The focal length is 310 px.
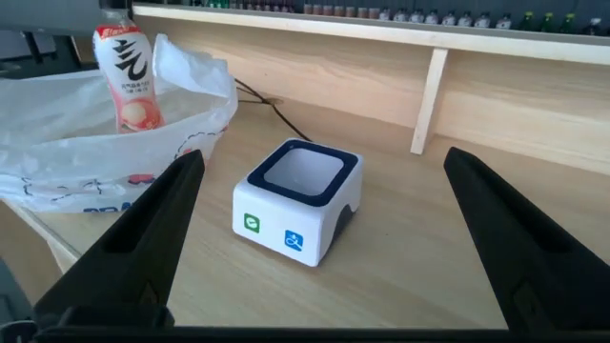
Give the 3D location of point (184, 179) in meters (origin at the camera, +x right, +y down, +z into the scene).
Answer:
(-0.038, 0.002, 0.101)

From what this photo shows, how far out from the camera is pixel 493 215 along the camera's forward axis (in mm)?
87

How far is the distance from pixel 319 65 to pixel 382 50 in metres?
0.136

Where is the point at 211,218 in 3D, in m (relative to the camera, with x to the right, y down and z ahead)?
(-0.099, 0.050, 0.337)

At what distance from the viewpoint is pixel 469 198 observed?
0.327 ft

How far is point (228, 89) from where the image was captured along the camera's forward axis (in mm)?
375

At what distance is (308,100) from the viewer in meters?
0.684

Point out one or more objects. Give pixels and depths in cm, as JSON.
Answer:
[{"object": "scanner", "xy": [300, 199], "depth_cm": 27.4}, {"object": "bag", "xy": [57, 143], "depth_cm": 30.6}, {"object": "bottle", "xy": [129, 81], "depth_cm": 40.0}]

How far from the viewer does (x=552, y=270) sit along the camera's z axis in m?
0.068

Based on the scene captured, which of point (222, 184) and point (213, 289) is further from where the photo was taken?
point (222, 184)

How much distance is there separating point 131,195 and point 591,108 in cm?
59.0

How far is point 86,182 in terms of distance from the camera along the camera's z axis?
31.6 cm

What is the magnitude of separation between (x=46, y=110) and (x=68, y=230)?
23.9 centimetres

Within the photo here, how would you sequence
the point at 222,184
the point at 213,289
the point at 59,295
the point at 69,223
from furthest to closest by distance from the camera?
the point at 222,184, the point at 69,223, the point at 213,289, the point at 59,295

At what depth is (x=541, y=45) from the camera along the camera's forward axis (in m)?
0.340

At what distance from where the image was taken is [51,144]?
30.4cm

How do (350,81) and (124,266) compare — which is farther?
(350,81)

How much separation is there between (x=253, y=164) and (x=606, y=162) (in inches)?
19.65
